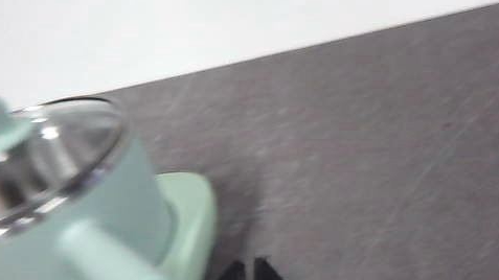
### Where is the lid located with respect to the camera? Answer as x, y, z in inches, with axes x right, y down, z forward.
[-5.6, 0.0, 11.7]

